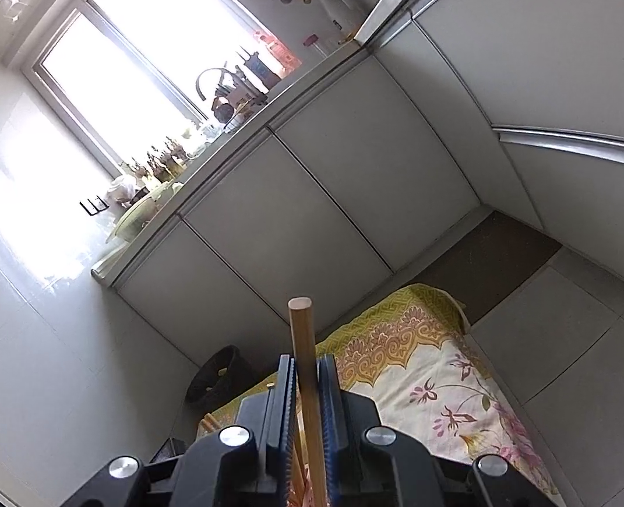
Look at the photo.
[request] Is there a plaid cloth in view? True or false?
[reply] false
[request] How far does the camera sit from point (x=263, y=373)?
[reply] about 132.5cm
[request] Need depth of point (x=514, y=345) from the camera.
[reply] about 73.7cm
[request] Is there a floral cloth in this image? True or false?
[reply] true
